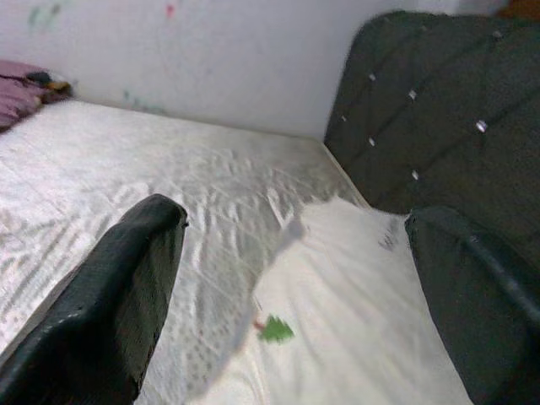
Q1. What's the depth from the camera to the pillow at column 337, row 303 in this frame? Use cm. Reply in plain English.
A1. The distance between the lens and the pillow at column 337, row 303 is 45 centimeters.

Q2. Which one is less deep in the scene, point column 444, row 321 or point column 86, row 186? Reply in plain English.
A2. Checking point column 444, row 321 against point column 86, row 186, the one with less depth is point column 444, row 321.

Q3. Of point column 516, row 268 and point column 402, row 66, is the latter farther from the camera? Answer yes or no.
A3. yes

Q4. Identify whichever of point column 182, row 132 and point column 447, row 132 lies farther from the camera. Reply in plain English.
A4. Depth comparison of point column 182, row 132 and point column 447, row 132: the farther is point column 182, row 132.

